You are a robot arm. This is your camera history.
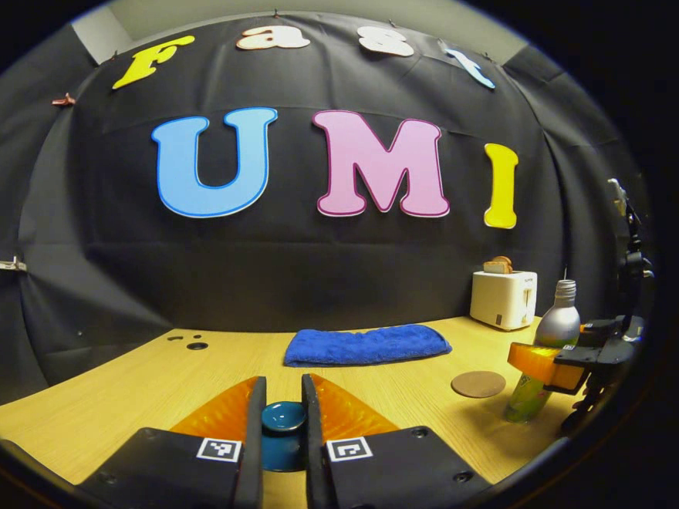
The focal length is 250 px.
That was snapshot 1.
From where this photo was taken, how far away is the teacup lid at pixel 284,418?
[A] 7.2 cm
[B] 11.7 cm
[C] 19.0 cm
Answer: [A] 7.2 cm
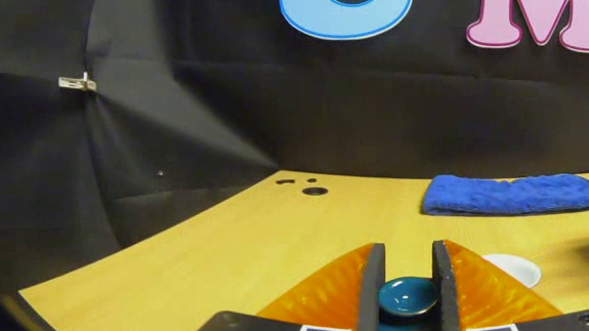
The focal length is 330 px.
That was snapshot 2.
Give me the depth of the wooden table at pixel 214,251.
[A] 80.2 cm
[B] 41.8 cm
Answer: [B] 41.8 cm
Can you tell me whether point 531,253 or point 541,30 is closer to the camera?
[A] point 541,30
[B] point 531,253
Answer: [B] point 531,253
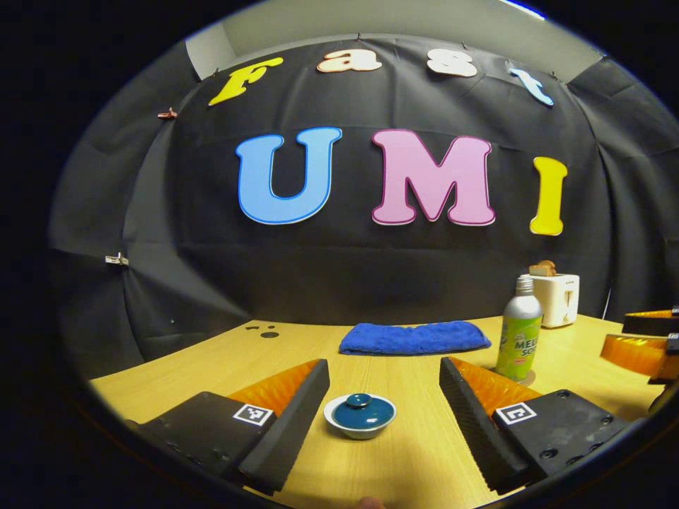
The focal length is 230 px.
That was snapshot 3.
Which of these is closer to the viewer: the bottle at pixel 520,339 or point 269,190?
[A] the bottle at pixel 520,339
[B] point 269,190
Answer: [A] the bottle at pixel 520,339
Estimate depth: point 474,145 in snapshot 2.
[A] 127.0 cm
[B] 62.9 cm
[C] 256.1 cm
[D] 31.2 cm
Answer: [B] 62.9 cm
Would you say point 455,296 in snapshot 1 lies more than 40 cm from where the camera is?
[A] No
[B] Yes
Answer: [B] Yes
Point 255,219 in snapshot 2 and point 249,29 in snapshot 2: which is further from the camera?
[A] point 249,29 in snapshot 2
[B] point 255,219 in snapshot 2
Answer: [A] point 249,29 in snapshot 2
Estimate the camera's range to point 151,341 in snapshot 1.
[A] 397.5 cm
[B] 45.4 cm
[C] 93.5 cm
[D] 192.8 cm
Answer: [B] 45.4 cm
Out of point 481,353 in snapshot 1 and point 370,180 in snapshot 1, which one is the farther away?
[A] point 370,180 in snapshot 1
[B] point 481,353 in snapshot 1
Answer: [A] point 370,180 in snapshot 1
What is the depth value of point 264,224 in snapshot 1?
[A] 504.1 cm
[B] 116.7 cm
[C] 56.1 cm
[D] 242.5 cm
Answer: [C] 56.1 cm
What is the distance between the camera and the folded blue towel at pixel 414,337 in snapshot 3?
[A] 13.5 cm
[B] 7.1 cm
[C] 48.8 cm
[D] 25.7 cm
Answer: [C] 48.8 cm
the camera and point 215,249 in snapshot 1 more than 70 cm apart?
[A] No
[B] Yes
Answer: [A] No
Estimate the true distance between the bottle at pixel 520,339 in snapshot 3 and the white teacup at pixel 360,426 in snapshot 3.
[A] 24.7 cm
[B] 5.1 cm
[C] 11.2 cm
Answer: [A] 24.7 cm
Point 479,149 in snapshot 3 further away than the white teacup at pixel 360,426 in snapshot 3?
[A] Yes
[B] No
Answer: [A] Yes
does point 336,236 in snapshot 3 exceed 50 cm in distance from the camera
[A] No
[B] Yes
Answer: [B] Yes
